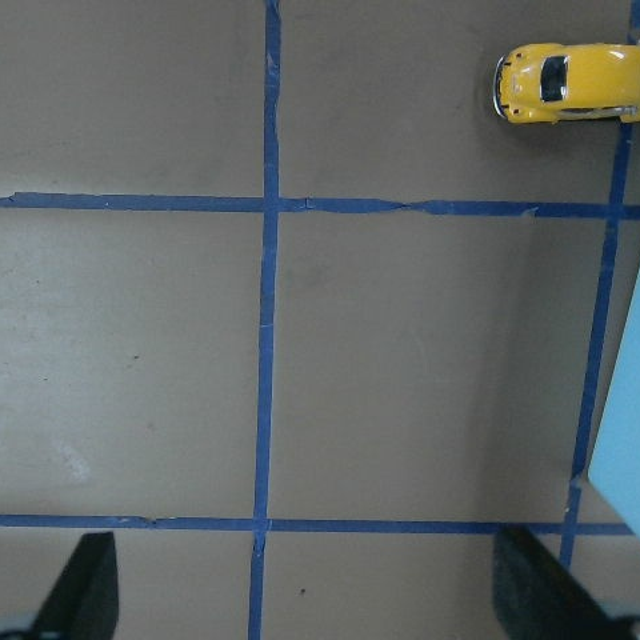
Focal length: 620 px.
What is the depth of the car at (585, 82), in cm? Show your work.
Real size: about 4.4 cm
Opposite edges: (585, 44), (586, 118)
Size in pixels = sqrt((586 - 585)^2 + (118 - 44)^2) = 74 px
Depth = focal length * real size / size in pixels = 620 * 4.4 / 74 = 36.9 cm
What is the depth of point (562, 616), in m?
0.11
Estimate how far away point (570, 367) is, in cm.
44.8
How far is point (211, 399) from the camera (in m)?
0.45
